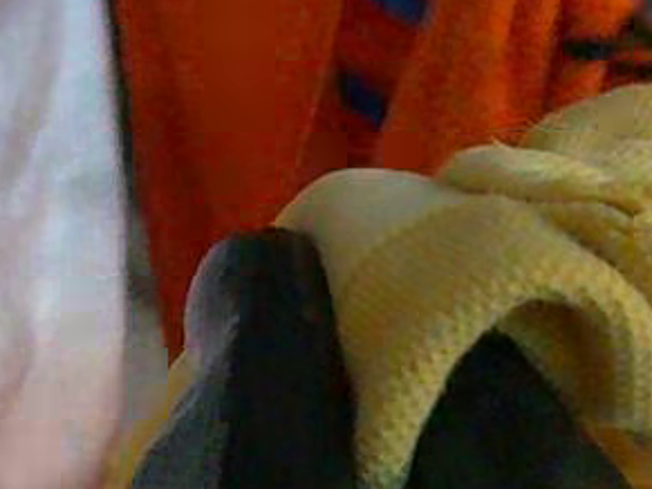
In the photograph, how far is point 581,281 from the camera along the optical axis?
0.066m

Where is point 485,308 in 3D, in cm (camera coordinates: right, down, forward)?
(1.1, 0.4, 6.4)

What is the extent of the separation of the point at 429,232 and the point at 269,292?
1.4 centimetres

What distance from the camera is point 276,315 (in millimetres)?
71

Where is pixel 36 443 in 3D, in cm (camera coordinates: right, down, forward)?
(-8.4, 5.8, 25.9)

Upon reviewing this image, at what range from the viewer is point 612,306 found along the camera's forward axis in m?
0.067

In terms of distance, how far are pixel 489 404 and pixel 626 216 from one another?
2.0 cm

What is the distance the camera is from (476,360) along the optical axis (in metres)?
0.066

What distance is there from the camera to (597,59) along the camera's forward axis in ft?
0.783

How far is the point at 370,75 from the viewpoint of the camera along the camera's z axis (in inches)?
11.77

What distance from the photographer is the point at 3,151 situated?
0.256 metres

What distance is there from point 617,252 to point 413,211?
0.017m

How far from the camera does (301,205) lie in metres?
0.102

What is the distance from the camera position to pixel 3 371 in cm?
24.5

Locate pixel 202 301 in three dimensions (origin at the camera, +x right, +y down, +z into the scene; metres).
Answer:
(-0.012, 0.005, 0.086)

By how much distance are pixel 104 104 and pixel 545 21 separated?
14.5 centimetres
